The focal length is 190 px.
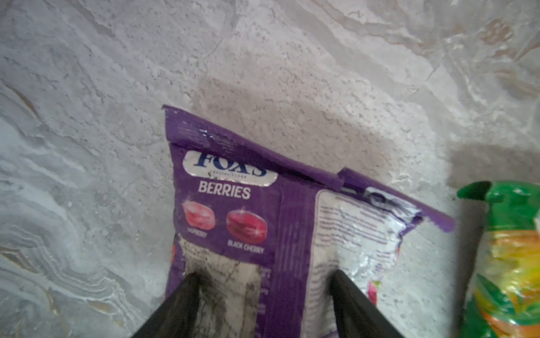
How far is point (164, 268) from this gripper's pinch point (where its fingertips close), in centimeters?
5.9

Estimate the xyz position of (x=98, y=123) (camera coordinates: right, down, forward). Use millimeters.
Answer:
(-94, -26, 106)

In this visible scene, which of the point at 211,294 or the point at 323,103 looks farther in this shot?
the point at 323,103

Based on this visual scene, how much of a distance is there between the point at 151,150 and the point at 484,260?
0.640ft

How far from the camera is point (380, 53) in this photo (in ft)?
0.387

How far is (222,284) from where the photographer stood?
8.0cm

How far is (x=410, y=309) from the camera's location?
118 millimetres

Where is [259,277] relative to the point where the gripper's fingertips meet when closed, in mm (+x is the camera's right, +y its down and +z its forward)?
(-3, -11, -18)

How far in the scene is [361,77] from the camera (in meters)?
0.117

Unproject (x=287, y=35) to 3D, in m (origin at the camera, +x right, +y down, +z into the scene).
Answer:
(0.014, -0.077, 0.114)

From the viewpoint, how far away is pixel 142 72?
108mm

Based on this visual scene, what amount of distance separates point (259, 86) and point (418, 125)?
102 mm

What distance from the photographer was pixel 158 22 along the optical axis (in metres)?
0.109

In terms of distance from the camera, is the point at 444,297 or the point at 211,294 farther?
the point at 444,297

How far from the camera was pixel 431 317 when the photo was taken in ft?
0.389

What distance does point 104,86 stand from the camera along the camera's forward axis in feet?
0.350

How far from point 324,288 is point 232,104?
0.329 feet

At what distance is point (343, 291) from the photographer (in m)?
0.078

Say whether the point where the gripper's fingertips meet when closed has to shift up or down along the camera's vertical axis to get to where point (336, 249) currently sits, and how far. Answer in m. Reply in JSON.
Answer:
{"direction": "up", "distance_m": 0.019}

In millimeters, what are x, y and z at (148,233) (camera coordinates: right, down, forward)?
(-66, 32, 107)

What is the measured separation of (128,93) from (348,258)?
0.467 feet

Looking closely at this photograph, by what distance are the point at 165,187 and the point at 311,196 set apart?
0.268 feet

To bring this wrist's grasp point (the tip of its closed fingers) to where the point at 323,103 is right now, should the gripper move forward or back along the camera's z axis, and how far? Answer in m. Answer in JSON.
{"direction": "forward", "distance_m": 0.020}
